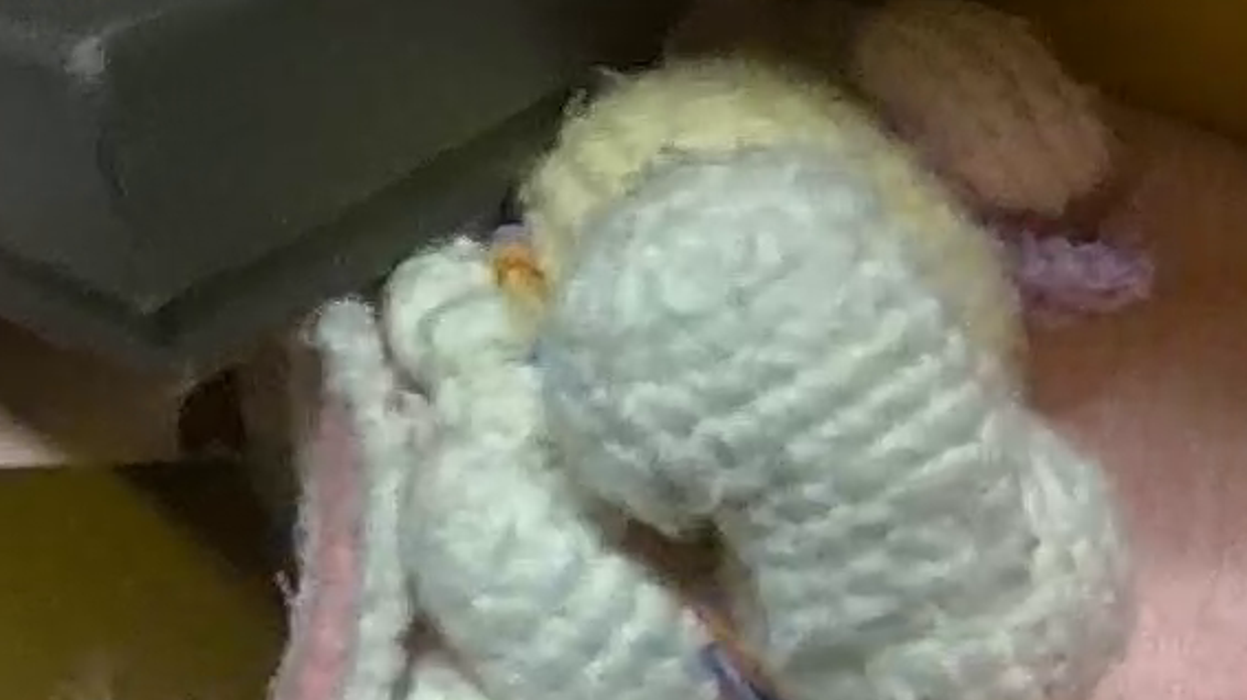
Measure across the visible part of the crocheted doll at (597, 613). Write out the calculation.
Real size: about 6.6 cm
Endpoints: (302, 578), (1101, 673)
Size in the image = sqrt((1101 - 302)^2 + (673 - 578)^2) = 805 px
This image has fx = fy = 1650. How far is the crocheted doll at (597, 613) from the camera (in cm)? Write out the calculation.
Distance from the camera = focal length * real size / size in the image = 1650 * 6.6 / 805 = 13.5 cm
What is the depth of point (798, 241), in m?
0.128
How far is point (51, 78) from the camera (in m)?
0.127
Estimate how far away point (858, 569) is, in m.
0.124
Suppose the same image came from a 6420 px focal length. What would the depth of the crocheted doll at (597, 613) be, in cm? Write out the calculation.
Distance from the camera = focal length * real size / size in the image = 6420 * 6.6 / 805 = 52.6 cm
